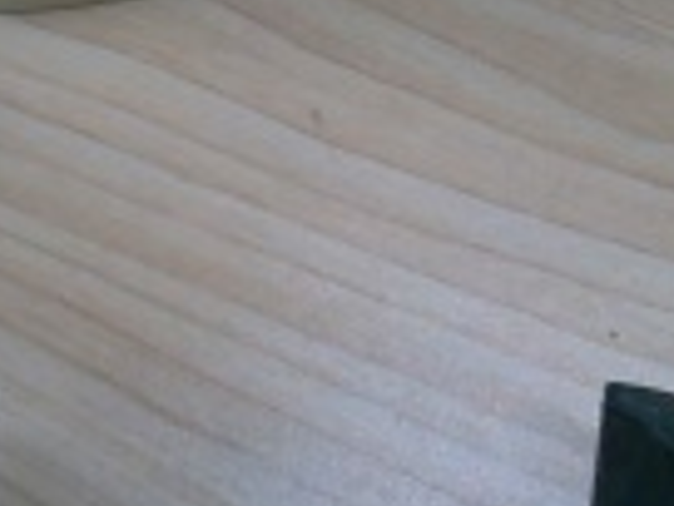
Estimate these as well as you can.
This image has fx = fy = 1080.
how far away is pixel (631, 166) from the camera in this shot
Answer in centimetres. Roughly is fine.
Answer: 15 centimetres.
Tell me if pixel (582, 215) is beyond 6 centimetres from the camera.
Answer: Yep.
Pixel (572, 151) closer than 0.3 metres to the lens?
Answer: Yep.
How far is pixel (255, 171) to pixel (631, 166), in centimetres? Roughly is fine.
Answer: 5 centimetres.
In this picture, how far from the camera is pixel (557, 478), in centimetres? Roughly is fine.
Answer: 12 centimetres.
